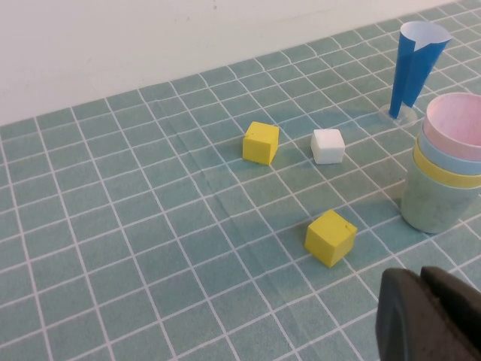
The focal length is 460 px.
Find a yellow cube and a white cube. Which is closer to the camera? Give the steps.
Yellow cube: at (331, 235), depth ~ 44.7 cm
White cube: at (328, 147), depth ~ 54.8 cm
Compare the depths: 44.7 < 54.8
Closer to the camera: yellow cube
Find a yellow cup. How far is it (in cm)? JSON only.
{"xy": [453, 180], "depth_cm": 41.5}
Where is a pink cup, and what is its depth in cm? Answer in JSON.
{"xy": [453, 114], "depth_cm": 42.5}
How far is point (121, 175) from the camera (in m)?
0.558
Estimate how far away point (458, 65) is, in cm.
74.0
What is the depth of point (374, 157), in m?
0.582
